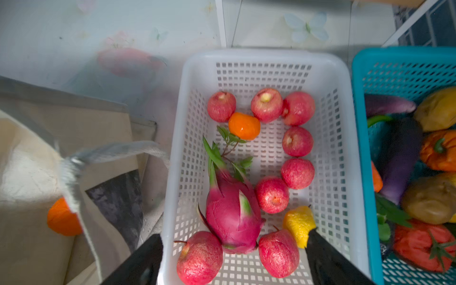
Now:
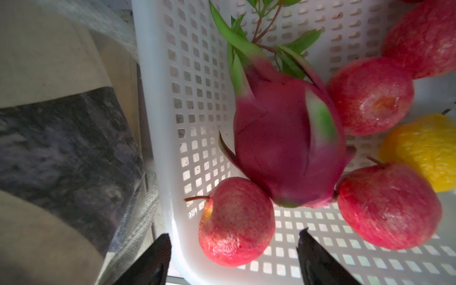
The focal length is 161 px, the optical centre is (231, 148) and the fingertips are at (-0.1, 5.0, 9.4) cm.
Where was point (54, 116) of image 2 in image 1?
[114, 185]
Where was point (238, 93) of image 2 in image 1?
[211, 185]
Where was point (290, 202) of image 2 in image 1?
[232, 247]
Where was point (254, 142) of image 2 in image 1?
[216, 212]
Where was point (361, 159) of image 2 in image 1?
[268, 227]
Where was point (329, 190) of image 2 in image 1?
[252, 242]
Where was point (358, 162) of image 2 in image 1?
[267, 228]
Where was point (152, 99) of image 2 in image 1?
[171, 184]
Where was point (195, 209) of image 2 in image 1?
[176, 250]
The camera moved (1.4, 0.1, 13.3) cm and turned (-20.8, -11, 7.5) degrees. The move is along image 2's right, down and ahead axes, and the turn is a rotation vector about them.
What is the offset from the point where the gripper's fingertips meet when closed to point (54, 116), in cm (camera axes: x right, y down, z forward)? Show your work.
Match in image 1: (114, 185)
Lens distortion: small
Without the rotation = (114, 185) rotated by (20.8, 11, -7.5) degrees = (160, 136)
Disparity in x = 160 - 54 = 106 px
Pixels from centre = 160 - 231 = -71 px
Depth = (focal length · move right - pixels from centre · move ahead) / disparity = (161 · 1.4 - (-71) · 13.3) / 106 = (225.4 - (-944.3)) / 106 = 1169.7 / 106 = 11.0 cm
Right of the camera = (x - centre x) · depth / focal length = (54 - 231) · 11.0 / 161 = -12.1 cm
Down from the camera = (y - centre y) · depth / focal length = (116 - 148) · 11.0 / 161 = -2.2 cm
From the fingertips = (right, down, depth) - fingertips = (-12.1, -2.2, 11.0) - (-0.1, 5.0, 9.4) = (-12.0, -7.2, 1.6) cm
Between the fingers? no
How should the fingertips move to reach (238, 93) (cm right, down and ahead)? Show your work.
Match in image 1: (211, 185)
Lens distortion: small, but non-square pixels can throw off triangulation
Estimated depth ≈ 12.7 cm
Right of the camera ≈ 0.6 cm
Down from the camera ≈ -4.0 cm
From the fingertips = (right, down, depth) - fingertips = (0.6, -4.0, 12.7) - (-0.1, 5.0, 9.4) = (0.7, -9.0, 3.3) cm
Between the fingers? no
